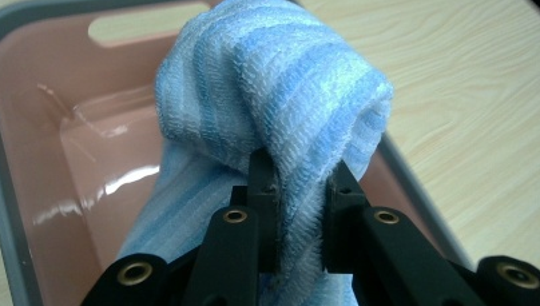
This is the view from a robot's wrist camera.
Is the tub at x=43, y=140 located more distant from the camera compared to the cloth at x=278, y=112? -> yes
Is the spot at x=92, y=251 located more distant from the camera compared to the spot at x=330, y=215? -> yes
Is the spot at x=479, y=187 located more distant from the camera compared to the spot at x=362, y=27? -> no
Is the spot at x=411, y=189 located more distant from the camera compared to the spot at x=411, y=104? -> no
